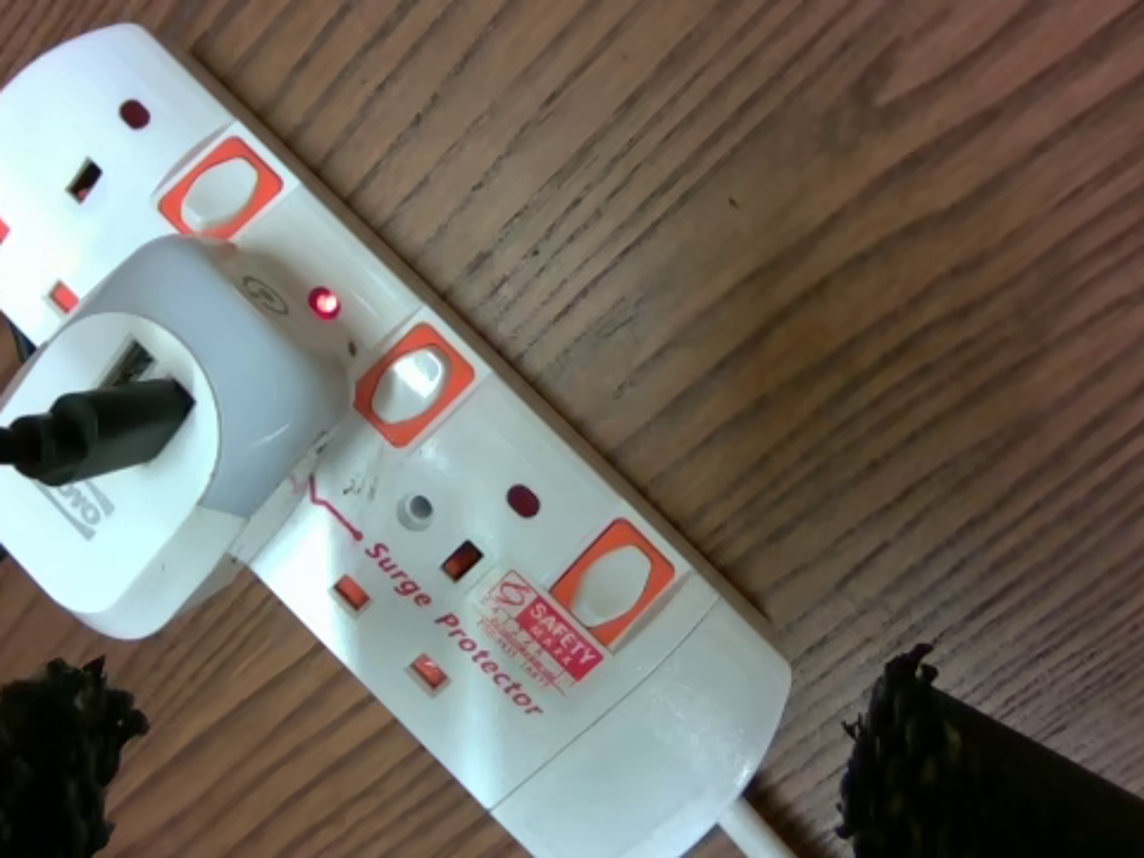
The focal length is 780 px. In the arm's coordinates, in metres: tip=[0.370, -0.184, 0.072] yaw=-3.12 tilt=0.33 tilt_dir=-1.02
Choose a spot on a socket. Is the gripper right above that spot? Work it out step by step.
Socket: pixel (523, 606)
Where the gripper would land: (543, 566)
Gap right in the picture ≈ -0.004 m
Gap up in the picture ≈ -0.008 m
Picture right, in the arm's axes = (cos(yaw), sin(yaw)) = (cos(-3.12), sin(-3.12)) = (-1.000, -0.022)
Picture up, in the arm's axes = (-sin(yaw), cos(yaw)) = (0.022, -1.000)
Move = gap right × picture right + gap up × picture up = -0.004 × (-1.000, -0.022) + (-0.008) × (0.022, -1.000) = (0.004, 0.008) m
Goal = tip + move = (0.370, -0.184) + (0.004, 0.008) = (0.374, -0.176) m
Distance to move = √(0.004² + 0.008²) = 0.009 m
Lined up (within 0.02 m)? 0.009 < 0.02, so yes
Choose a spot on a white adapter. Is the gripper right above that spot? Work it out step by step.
White adapter: pixel (156, 465)
Where the gripper would land: (543, 566)
Gap right in the picture ≈ -0.060 m
Gap up in the picture ≈ 0.023 m
Picture right, in the arm's axes = (cos(yaw), sin(yaw)) = (cos(-3.12), sin(-3.12)) = (-1.000, -0.022)
Picture up, in the arm's axes = (-sin(yaw), cos(yaw)) = (0.022, -1.000)
Move = gap right × picture right + gap up × picture up = -0.060 × (-1.000, -0.022) + 0.023 × (0.022, -1.000) = (0.061, -0.022) m
Goal = tip + move = (0.370, -0.184) + (0.061, -0.022) = (0.431, -0.206) m
Distance to move = √(0.061² + (-0.022)²) = 0.065 m
Lined up (within 0.02 m)? 0.065 ≥ 0.02, so no
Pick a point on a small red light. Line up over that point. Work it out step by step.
Small red light: pixel (322, 303)
Where the gripper would land: (543, 566)
Gap right in the picture ≈ -0.044 m
Gap up in the picture ≈ 0.050 m
Picture right, in the arm's axes = (cos(yaw), sin(yaw)) = (cos(-3.12), sin(-3.12)) = (-1.000, -0.022)
Picture up, in the arm's axes = (-sin(yaw), cos(yaw)) = (0.022, -1.000)
Move = gap right × picture right + gap up × picture up = -0.044 × (-1.000, -0.022) + 0.050 × (0.022, -1.000) = (0.045, -0.049) m
Goal = tip + move = (0.370, -0.184) + (0.045, -0.049) = (0.415, -0.233) m
Distance to move = √(0.045² + (-0.049)²) = 0.067 m
Lined up before the move (within 0.02 m)? 0.067 ≥ 0.02, so no
